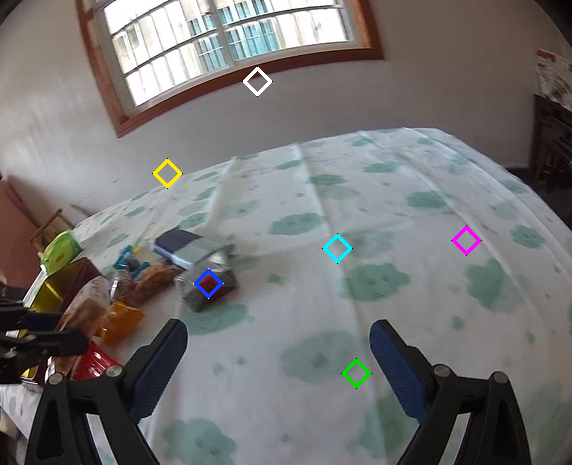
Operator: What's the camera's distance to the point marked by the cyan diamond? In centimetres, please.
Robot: 24.8
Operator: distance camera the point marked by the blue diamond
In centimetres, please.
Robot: 21.7
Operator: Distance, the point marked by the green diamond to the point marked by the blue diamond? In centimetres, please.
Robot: 15.4
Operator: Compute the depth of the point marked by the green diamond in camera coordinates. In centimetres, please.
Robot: 14.2
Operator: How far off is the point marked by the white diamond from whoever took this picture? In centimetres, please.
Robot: 100.3
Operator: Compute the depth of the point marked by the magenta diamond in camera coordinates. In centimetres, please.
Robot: 20.9
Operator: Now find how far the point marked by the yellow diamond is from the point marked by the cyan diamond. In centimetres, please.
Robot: 131.0
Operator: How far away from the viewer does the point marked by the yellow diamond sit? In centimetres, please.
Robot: 125.6
